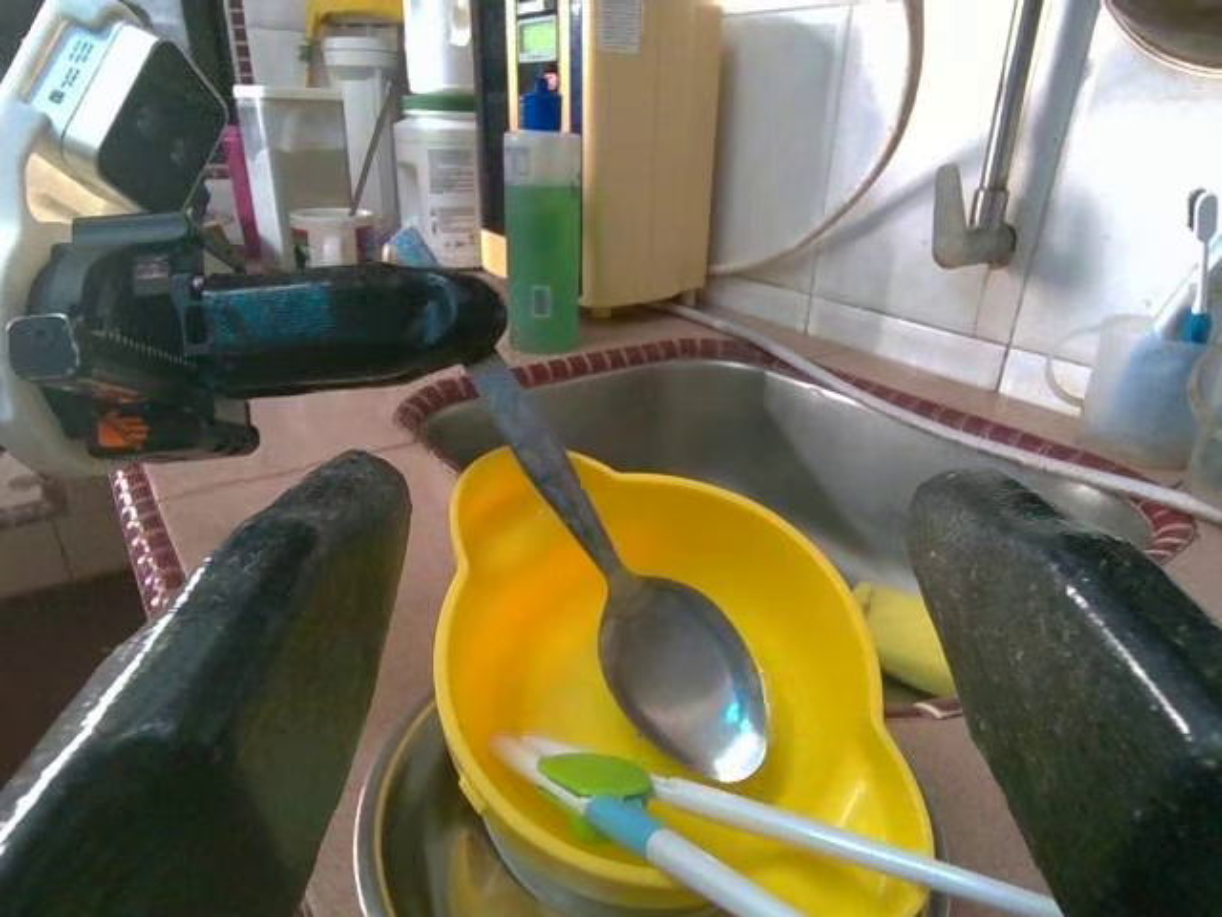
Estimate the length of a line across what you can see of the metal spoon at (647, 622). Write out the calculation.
Real span ≈ 12.8 cm
Edges: (475, 363), (749, 775)
Span in the image = √((749 - 475)² + (775 - 363)²) = 495 px
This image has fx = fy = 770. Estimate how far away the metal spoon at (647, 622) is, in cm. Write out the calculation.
Distance = focal length · real span / span in the image = 770 · 12.8 / 495 = 19.9 cm
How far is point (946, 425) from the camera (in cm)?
54.5
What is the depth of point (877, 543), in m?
0.605
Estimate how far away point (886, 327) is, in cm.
66.2
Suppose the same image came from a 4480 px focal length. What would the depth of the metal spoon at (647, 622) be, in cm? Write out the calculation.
Distance = focal length · real span / span in the image = 4480 · 12.8 / 495 = 115.8 cm
